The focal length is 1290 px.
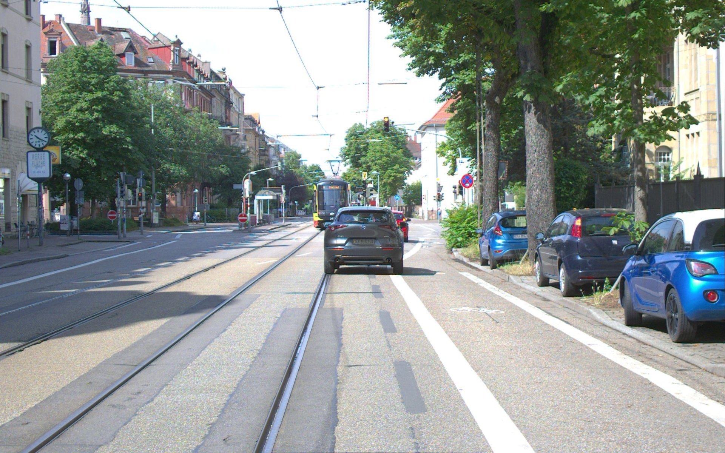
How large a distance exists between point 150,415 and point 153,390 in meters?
1.40

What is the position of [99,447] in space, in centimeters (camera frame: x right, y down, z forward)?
(-165, 142, 820)

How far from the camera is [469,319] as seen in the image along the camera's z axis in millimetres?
17595

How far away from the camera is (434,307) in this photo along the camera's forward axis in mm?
19615

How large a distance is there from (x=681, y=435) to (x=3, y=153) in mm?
58543

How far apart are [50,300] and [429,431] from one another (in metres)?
14.0

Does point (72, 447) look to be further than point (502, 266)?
No

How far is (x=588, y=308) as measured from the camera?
19.5 meters

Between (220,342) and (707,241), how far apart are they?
18.3 feet

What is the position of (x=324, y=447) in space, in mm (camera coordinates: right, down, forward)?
(-226, 1423, 8191)

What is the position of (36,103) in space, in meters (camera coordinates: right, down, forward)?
(-17.57, -6.37, 70.21)

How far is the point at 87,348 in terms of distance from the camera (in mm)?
13857

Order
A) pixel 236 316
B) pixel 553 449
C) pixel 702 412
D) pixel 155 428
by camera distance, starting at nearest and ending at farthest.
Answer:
1. pixel 553 449
2. pixel 155 428
3. pixel 702 412
4. pixel 236 316

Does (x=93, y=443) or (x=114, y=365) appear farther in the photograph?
(x=114, y=365)

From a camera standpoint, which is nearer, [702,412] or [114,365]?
[702,412]

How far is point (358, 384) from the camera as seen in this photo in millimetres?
11019

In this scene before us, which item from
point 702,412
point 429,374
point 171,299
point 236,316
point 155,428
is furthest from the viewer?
point 171,299

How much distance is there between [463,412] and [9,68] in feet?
193

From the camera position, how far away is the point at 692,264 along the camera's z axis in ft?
47.3

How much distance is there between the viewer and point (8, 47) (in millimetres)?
64991

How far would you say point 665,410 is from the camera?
980cm

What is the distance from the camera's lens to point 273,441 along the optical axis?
845 cm

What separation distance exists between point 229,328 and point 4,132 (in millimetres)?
50714
